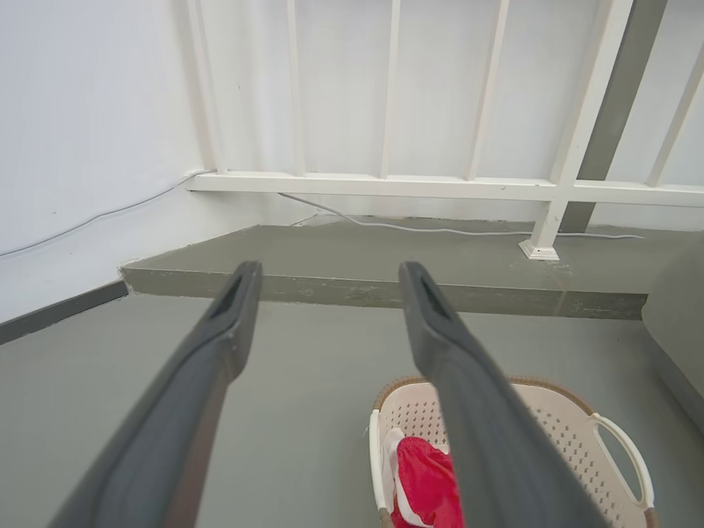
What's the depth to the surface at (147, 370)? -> It's about 66.7 cm away.
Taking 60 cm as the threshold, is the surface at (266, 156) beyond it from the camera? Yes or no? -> yes
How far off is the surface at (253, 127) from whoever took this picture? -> I'd estimate 87.6 cm.
